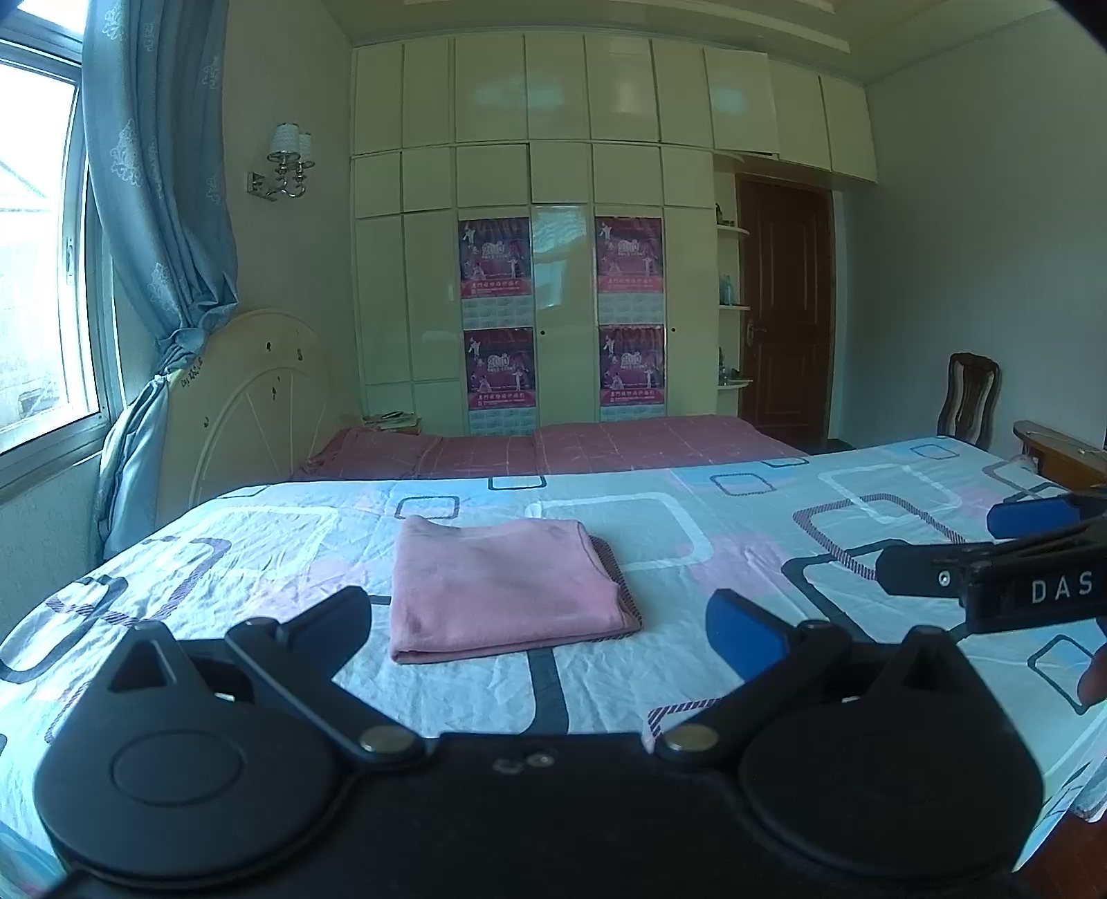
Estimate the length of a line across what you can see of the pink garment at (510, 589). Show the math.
Actual size ≈ 24.6 cm
Edges: (393, 589), (619, 589)
Size in pixels = 619 - 393 = 226 px
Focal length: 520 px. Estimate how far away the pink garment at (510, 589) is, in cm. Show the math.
Depth = focal length * actual size / size in pixels = 520 * 24.6 / 226 = 56.6 cm
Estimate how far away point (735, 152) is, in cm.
255.3
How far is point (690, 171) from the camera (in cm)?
256.8
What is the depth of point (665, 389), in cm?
297.5
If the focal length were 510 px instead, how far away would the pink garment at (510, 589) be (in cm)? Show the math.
Depth = focal length * actual size / size in pixels = 510 * 24.6 / 226 = 55.5 cm
